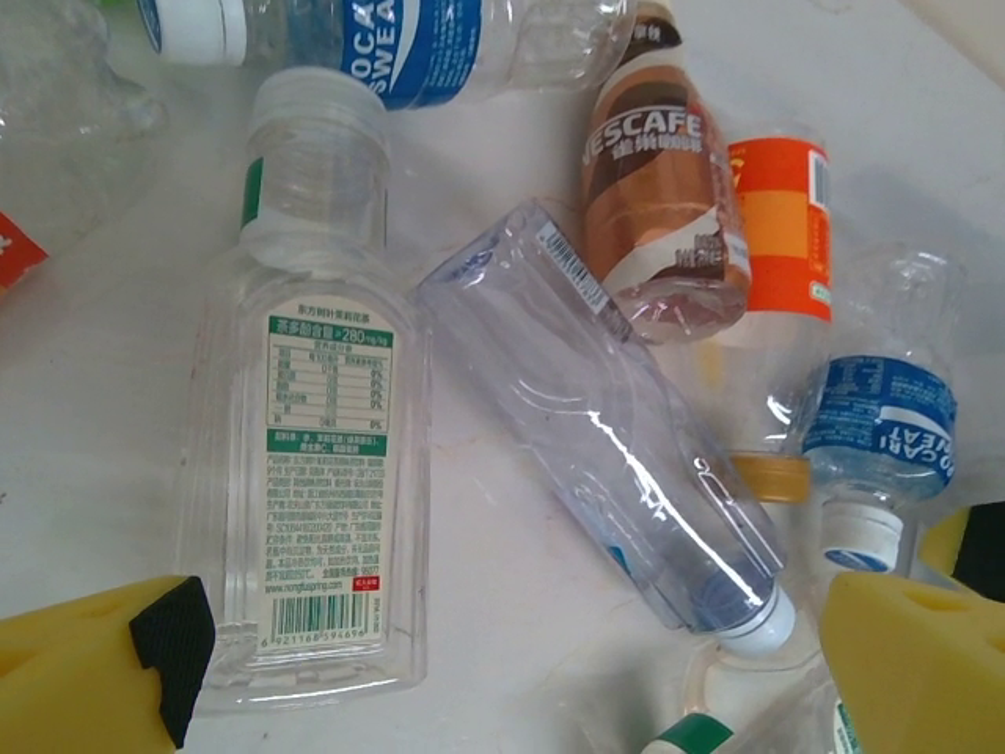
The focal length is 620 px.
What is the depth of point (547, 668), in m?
0.218
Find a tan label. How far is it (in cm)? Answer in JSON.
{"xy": [657, 179], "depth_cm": 21.8}
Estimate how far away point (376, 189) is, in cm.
18.1
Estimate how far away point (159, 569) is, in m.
0.166
